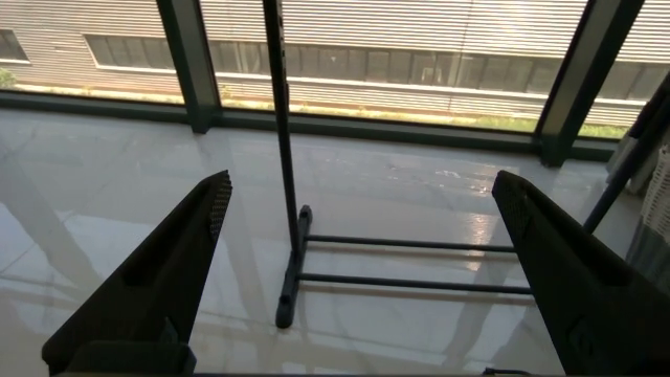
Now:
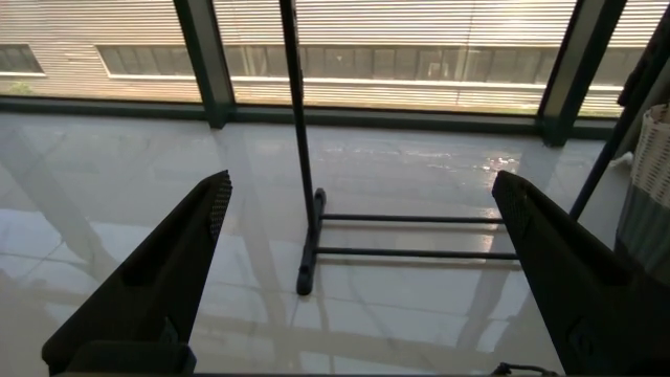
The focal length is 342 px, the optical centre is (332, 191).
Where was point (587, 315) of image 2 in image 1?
on the gripper
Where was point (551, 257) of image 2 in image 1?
on the gripper
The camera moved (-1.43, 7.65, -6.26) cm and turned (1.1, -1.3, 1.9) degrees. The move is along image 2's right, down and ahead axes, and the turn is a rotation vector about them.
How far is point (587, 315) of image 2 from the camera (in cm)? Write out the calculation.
In image 1: it moves with the camera, so can't triangulate
Estimated depth ~ 13.8 cm
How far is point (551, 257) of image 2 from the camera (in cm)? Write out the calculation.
In image 1: it moves with the camera, so can't triangulate
Estimated depth ~ 16.4 cm
